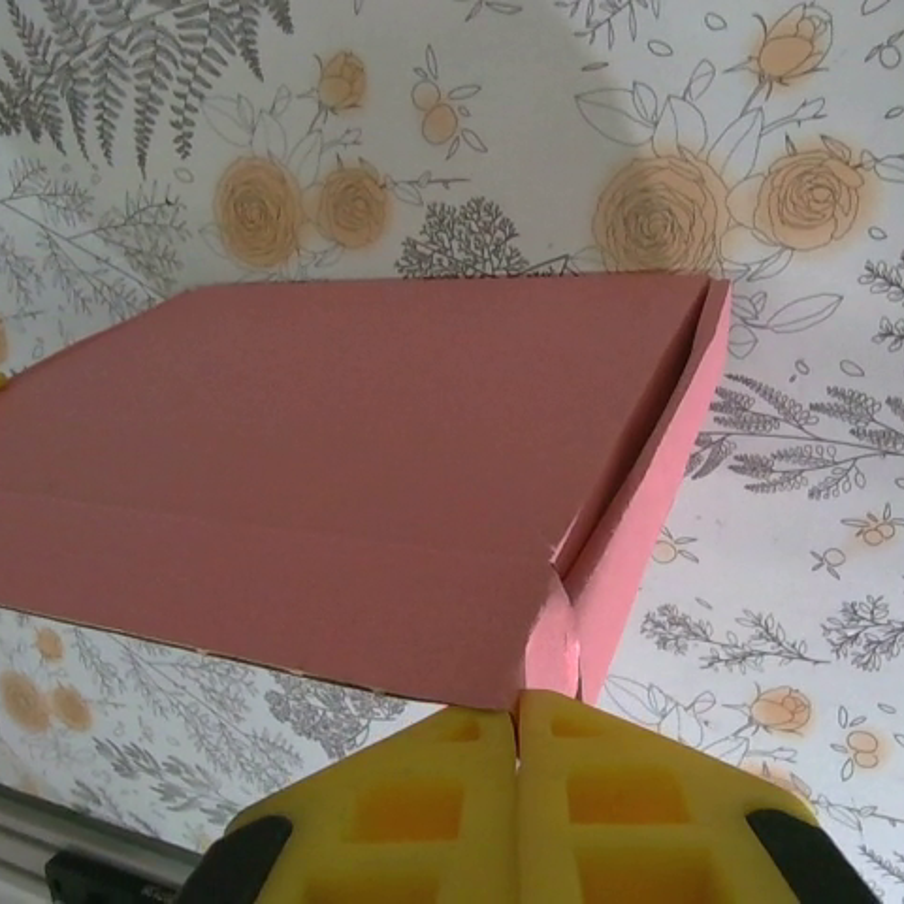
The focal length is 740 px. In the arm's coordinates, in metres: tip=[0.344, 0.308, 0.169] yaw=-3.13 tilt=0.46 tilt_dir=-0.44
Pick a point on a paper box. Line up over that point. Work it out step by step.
Paper box: pixel (396, 488)
Spot straight below the gripper: (580, 640)
Gap right in the image ≈ -0.038 m
Gap up in the image ≈ 0.018 m
Image right, in the arm's axes = (cos(yaw), sin(yaw)) = (cos(-3.13), sin(-3.13)) = (-1.000, -0.012)
Image up, in the arm's axes = (-sin(yaw), cos(yaw)) = (0.012, -1.000)
Move = gap right * image right + gap up * image up = -0.038 * (-1.000, -0.012) + 0.018 * (0.012, -1.000) = (0.038, -0.018) m
New position = tip + move = (0.344, 0.308) + (0.038, -0.018) = (0.382, 0.290) m
Length of the move = sqrt(0.038^2 + (-0.018)^2) = 0.042 m
Lined up already (within 0.02 m)? 0.042 >= 0.02, so no
